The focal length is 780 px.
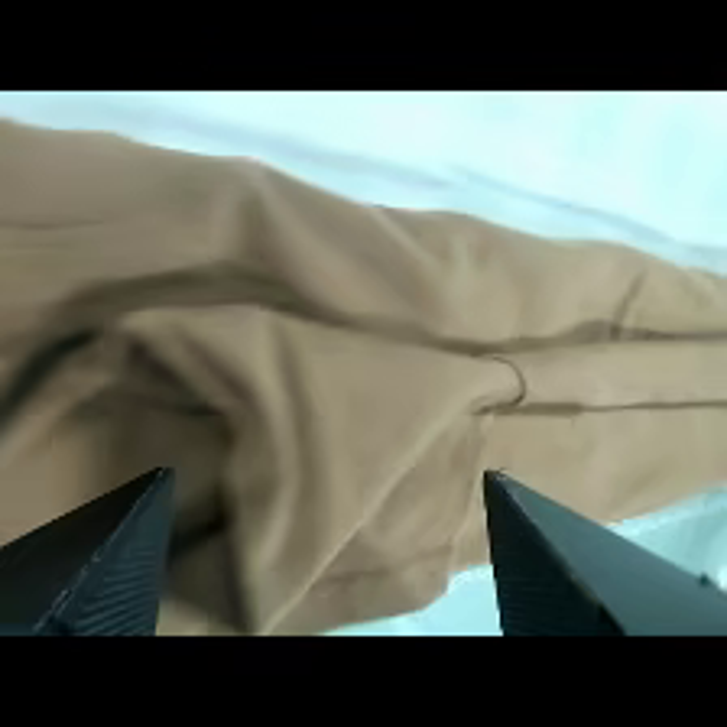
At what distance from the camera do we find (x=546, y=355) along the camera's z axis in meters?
0.361

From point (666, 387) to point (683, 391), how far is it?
0.084ft

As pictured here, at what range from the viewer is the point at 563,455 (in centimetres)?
40.2

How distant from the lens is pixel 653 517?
54.6 centimetres

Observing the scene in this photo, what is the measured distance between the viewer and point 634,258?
0.403 metres

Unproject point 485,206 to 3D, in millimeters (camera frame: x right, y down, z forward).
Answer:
(60, -70, 319)

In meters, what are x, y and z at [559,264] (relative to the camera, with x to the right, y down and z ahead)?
(0.100, -0.051, 0.354)

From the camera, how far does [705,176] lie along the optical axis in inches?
17.06

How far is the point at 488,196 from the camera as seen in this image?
1.046 feet

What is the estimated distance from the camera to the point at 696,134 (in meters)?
0.411

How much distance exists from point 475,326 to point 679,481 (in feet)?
0.948

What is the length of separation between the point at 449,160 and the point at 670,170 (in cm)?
17.3

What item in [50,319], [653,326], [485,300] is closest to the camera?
[50,319]

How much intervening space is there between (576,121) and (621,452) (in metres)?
0.197

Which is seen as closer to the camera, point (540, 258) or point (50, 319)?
point (50, 319)

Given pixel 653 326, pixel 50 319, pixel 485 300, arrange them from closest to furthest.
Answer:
pixel 50 319
pixel 485 300
pixel 653 326

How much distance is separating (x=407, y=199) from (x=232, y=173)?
0.273ft

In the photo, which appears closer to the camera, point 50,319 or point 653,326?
point 50,319

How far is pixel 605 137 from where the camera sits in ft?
1.179

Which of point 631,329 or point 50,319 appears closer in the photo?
point 50,319

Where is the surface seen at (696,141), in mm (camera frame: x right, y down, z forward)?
(189, -125, 413)

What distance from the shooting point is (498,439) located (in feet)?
1.173

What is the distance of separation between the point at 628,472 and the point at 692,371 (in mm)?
76
